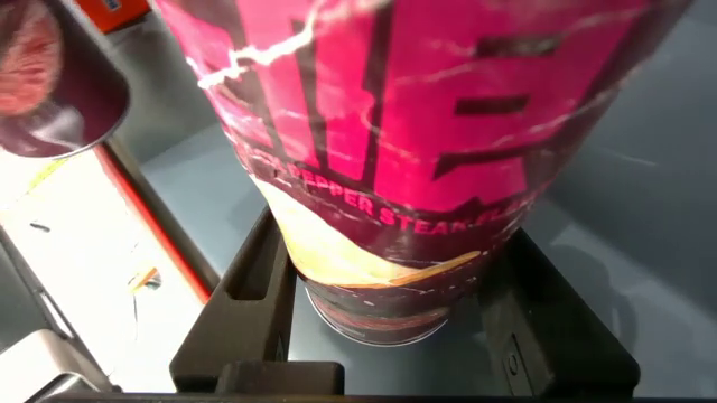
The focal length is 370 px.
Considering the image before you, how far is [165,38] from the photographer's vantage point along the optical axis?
25.8cm

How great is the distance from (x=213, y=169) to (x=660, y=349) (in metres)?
0.219

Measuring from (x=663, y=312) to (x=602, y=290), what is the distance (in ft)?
0.075

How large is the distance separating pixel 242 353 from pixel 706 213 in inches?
7.94

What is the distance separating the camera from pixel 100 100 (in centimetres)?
17.8

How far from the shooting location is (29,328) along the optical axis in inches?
12.90

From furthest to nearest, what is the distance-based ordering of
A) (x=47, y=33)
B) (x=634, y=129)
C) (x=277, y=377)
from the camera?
(x=634, y=129), (x=47, y=33), (x=277, y=377)

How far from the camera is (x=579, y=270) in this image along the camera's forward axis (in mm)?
159

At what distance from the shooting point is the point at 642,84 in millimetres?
194

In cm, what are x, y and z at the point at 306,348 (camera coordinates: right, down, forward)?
(-2.1, 6.2, 15.3)

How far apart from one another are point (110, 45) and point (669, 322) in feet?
1.188

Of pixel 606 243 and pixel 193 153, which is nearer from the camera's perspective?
pixel 606 243

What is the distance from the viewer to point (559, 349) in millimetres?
72

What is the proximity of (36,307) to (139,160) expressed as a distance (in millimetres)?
255

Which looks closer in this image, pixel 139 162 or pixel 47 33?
pixel 47 33

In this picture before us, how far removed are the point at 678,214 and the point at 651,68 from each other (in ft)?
0.284

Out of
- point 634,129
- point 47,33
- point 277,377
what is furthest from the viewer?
point 634,129

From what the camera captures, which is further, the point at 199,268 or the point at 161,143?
the point at 161,143

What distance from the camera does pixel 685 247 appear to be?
0.157 m

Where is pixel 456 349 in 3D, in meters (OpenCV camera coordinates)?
(0.040, 0.059, 0.146)

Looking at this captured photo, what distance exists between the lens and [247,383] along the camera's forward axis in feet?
0.208

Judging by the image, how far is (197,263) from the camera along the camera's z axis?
6.92 inches

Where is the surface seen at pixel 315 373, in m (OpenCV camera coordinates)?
(-0.008, 0.031, 0.065)
